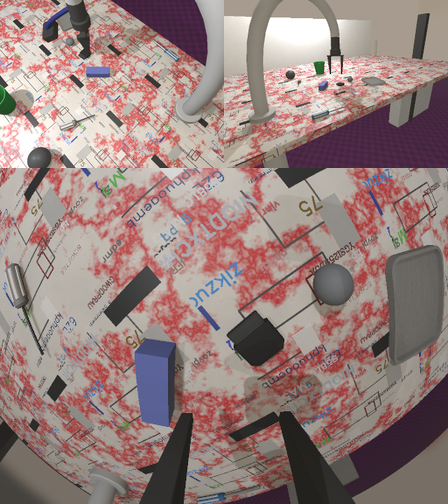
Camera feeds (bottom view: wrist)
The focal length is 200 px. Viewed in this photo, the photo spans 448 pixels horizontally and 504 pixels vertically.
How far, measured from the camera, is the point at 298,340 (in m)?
0.18

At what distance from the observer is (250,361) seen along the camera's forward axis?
0.18m

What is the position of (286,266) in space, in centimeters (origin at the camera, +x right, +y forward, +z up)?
(5.2, 15.8, 5.8)

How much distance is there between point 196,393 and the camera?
21.0 centimetres

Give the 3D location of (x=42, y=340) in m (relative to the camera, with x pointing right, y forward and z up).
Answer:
(-0.234, 0.189, -0.006)

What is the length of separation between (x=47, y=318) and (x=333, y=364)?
330 millimetres

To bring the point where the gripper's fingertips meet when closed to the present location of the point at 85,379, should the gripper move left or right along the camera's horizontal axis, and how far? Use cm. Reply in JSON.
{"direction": "left", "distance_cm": 18.0}

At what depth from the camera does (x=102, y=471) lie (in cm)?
29.7

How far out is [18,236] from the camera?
5.33 inches

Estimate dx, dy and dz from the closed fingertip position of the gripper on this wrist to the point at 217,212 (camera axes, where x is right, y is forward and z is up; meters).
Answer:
(-0.014, 0.018, 0.151)

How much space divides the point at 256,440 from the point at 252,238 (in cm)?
23.5

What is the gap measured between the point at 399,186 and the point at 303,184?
0.401 ft

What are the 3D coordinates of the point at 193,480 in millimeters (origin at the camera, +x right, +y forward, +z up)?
(-52, 290, -250)

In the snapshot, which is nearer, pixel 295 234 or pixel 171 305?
pixel 295 234

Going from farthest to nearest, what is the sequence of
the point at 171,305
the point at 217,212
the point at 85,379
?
the point at 85,379 → the point at 171,305 → the point at 217,212

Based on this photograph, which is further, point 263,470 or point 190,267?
point 263,470

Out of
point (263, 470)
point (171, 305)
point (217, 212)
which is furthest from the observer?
point (263, 470)

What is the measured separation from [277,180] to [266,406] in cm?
22.4

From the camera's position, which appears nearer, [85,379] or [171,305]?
[171,305]

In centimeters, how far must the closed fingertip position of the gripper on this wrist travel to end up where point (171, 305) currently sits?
10.7

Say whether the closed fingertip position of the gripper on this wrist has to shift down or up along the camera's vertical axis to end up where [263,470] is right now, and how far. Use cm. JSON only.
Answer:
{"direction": "down", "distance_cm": 16.3}

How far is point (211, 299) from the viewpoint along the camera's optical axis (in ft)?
0.56

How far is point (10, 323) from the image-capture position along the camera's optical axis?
0.18 m

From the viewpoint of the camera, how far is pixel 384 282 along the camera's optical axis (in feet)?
0.52

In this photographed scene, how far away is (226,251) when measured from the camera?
0.508 ft

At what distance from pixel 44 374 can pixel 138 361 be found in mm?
194

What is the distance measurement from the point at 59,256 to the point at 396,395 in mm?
464
